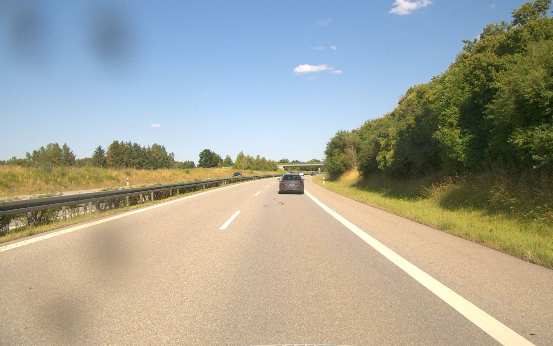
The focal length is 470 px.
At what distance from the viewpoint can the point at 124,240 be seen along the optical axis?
1013cm

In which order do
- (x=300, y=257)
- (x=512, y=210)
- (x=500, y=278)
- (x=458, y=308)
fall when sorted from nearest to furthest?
(x=458, y=308)
(x=500, y=278)
(x=300, y=257)
(x=512, y=210)

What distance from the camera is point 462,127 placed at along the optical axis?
77.3 feet

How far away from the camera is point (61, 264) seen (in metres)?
7.58

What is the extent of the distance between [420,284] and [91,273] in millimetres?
4736

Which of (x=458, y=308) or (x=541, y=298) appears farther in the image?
(x=541, y=298)

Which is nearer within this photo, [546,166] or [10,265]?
[10,265]

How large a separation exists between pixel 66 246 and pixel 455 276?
7.17 meters

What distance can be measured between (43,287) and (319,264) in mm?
4074

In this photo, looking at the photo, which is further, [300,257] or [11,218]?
[11,218]

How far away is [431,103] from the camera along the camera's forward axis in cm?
2392

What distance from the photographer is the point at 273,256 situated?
28.1 feet

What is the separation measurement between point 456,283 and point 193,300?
11.9ft

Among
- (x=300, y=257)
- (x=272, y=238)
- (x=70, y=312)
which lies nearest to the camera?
(x=70, y=312)

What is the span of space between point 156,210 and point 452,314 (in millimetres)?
14267

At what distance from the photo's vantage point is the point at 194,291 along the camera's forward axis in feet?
19.6

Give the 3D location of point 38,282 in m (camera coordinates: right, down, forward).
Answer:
(-3.19, 1.39, 6.34)

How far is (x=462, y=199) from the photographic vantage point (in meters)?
21.3

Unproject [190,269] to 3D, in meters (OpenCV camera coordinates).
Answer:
(-1.32, 1.41, 7.30)

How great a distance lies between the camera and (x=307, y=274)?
7.05 meters

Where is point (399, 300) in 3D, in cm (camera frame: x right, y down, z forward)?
(150, 148, 573)

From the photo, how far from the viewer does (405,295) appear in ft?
19.7

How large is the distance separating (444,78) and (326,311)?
21.7m
